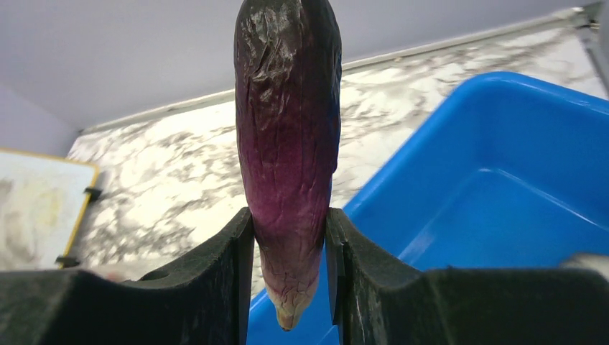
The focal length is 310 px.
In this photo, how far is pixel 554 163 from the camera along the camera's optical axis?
31.4 cm

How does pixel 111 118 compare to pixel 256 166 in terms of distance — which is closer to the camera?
pixel 256 166

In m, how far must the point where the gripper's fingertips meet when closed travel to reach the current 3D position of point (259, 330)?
0.19

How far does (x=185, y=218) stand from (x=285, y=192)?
1.554 ft

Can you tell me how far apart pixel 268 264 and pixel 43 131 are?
0.97m

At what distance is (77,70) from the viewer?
0.69 meters

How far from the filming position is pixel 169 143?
0.67 m

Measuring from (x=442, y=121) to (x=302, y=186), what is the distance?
236 mm

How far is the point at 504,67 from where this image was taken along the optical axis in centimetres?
45.1

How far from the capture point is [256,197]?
125mm

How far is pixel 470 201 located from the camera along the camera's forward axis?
1.231ft

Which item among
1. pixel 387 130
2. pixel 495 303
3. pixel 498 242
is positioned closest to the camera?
pixel 495 303

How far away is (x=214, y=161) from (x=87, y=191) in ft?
0.97

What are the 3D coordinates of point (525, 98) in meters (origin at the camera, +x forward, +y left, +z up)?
(0.288, -0.205, 0.072)

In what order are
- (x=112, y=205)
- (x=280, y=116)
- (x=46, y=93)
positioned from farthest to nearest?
(x=46, y=93)
(x=112, y=205)
(x=280, y=116)

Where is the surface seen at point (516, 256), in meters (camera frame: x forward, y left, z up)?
(0.328, -0.224, -0.087)

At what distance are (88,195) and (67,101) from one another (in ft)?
1.04

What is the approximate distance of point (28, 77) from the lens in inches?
28.46

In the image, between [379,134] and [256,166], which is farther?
[379,134]

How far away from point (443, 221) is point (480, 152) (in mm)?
93

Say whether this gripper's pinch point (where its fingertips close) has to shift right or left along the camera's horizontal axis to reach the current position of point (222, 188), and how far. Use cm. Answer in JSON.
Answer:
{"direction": "left", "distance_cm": 14.0}

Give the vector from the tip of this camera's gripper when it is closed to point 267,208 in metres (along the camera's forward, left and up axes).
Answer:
(-0.024, 0.009, 0.005)

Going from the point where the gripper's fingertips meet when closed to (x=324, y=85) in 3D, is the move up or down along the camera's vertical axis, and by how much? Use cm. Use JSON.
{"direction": "up", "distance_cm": 4.8}

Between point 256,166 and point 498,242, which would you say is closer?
point 256,166

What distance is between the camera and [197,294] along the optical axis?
6.1 cm

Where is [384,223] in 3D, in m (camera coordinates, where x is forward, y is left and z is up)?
(0.330, -0.082, -0.052)

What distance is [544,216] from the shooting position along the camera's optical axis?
33.6 cm
